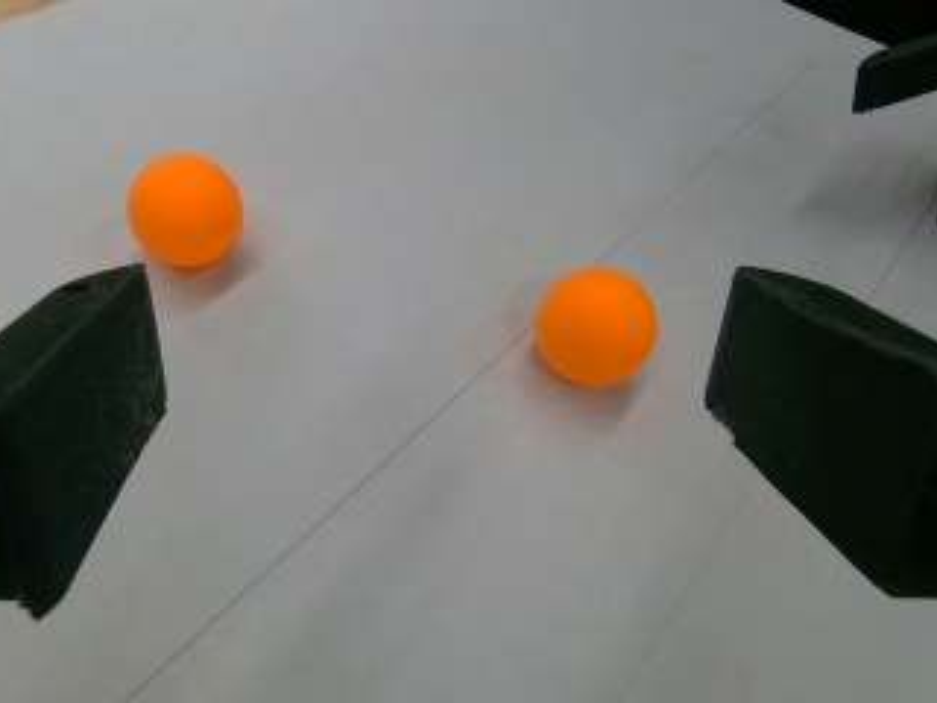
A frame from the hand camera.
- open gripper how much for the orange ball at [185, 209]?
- I'd say 3.8 cm.
